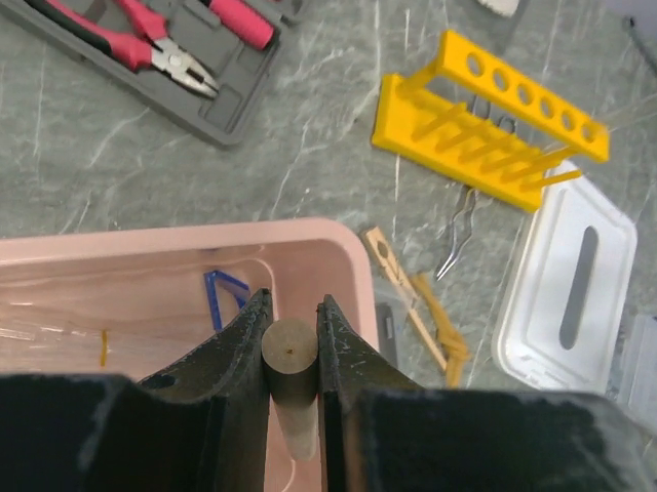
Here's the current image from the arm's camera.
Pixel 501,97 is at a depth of 399 mm.
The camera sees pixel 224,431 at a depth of 60 mm.
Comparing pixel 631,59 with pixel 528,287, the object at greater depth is pixel 631,59.
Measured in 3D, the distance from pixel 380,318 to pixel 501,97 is 226 mm.
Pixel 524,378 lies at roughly 512 mm from the camera.
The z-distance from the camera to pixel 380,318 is 410 mm.
